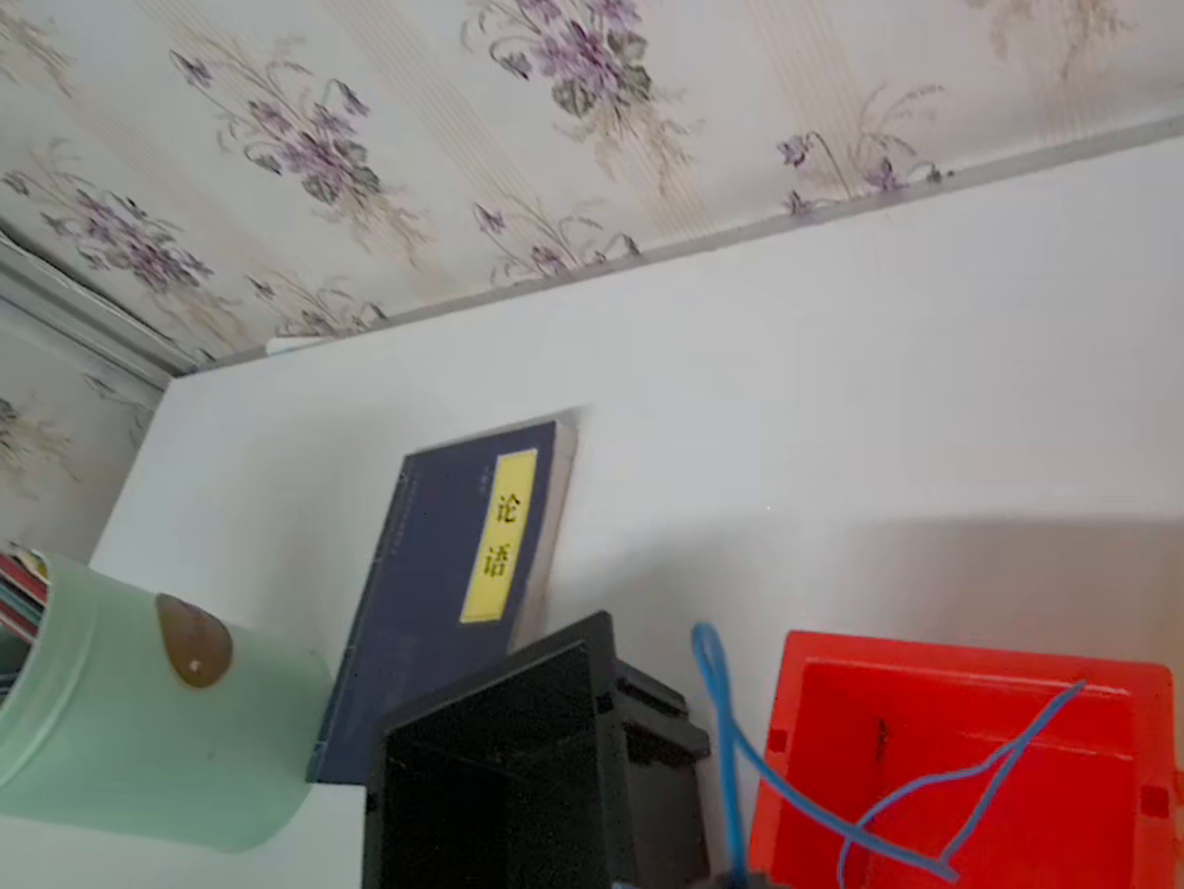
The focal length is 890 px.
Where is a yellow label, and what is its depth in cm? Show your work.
Pixel: (510, 490)
Edge pixels: (481, 621), (521, 451)
Span in pixels = sqrt((521 - 481)^2 + (621 - 451)^2) = 175 px
True span ≈ 9.1 cm
Distance = focal length * true span / span in pixels = 890 * 9.1 / 175 = 46.3 cm
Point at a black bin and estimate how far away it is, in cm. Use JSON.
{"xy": [528, 792], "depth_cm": 41.0}
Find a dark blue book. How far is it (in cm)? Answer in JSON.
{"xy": [448, 611], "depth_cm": 47.8}
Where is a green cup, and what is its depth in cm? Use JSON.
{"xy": [158, 720], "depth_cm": 41.2}
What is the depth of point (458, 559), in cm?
49.2
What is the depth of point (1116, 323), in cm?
38.8
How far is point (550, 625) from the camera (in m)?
0.455
